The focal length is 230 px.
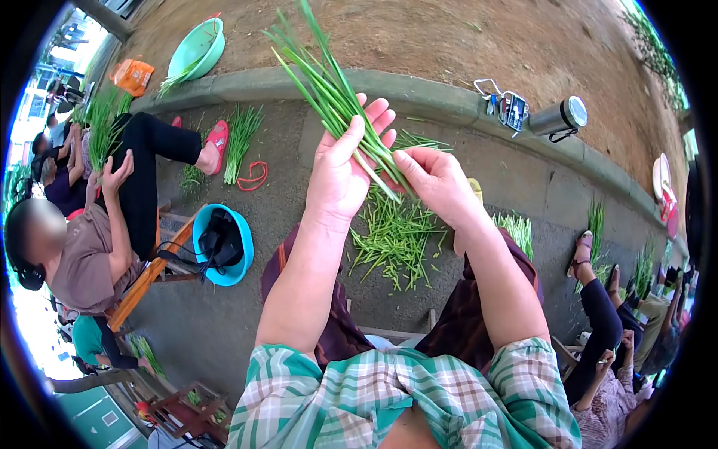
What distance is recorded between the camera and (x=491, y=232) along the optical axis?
0.229m

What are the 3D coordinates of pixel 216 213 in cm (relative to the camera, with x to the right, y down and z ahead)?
(-54.1, -0.2, 78.3)

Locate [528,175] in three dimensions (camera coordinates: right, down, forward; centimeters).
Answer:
(67.2, -14.9, 70.2)

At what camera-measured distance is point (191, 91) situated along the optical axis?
2.404 feet

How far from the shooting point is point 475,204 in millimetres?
235

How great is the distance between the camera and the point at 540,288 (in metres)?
0.273

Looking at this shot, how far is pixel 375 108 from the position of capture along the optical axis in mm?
269

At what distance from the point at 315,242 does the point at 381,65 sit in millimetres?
695

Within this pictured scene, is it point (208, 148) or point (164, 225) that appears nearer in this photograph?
point (208, 148)

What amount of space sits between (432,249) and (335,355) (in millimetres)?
518

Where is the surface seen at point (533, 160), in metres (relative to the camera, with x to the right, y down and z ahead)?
(0.716, -0.214, 0.701)

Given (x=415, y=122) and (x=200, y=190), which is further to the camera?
(x=200, y=190)

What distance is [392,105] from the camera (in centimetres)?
67.9

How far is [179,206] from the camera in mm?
943

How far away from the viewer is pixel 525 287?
22.6cm

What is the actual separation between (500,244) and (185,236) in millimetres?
1022

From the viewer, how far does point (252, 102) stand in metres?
0.824

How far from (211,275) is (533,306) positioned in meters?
1.047

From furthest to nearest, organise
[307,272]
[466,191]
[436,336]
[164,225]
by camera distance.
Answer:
[164,225] > [436,336] > [307,272] > [466,191]

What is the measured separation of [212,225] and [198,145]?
327mm

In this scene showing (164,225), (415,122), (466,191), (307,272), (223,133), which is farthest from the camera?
(164,225)

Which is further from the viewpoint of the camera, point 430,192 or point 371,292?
point 371,292

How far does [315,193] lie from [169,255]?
834mm
